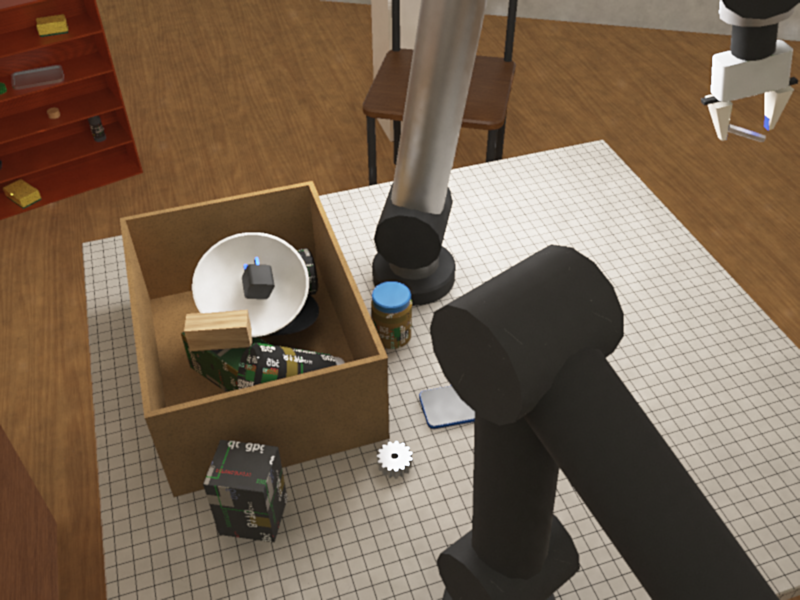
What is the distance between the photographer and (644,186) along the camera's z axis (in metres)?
1.554

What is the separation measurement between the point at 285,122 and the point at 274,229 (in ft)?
6.753

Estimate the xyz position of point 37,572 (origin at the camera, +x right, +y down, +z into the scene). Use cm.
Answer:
(-76.8, 57.8, 170.0)

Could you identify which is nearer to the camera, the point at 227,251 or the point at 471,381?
the point at 471,381

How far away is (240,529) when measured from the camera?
1001mm

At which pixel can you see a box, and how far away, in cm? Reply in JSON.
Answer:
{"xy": [246, 490], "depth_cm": 93.5}

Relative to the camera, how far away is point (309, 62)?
3629 millimetres

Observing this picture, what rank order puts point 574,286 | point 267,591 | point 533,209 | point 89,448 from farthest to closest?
point 89,448
point 533,209
point 267,591
point 574,286

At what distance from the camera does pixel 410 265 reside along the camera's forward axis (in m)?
1.269

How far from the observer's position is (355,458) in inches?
43.43

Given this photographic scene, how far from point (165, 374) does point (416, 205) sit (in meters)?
0.457

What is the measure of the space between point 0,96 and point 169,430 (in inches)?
81.78

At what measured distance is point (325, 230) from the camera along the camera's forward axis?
121.4 centimetres

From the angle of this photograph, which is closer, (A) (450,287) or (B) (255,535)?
(B) (255,535)

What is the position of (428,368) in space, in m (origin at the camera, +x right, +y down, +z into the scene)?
(0.043, 0.104, 1.220)

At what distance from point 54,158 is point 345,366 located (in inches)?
88.08

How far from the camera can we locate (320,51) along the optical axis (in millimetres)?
3704

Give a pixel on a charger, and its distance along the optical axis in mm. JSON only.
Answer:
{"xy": [257, 281], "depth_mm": 1150}

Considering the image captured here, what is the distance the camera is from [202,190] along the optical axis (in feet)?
9.614
